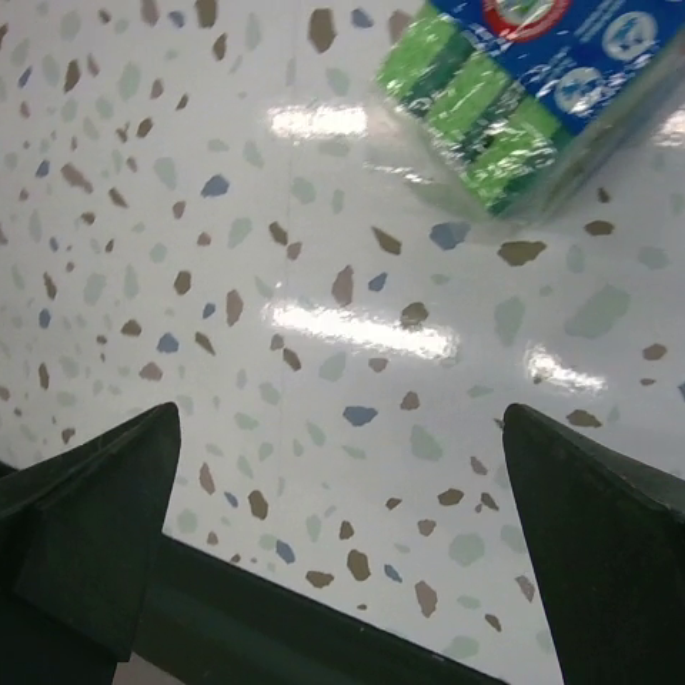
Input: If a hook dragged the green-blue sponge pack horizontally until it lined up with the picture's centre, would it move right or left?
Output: left
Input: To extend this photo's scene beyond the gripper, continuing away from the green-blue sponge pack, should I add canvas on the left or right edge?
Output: left
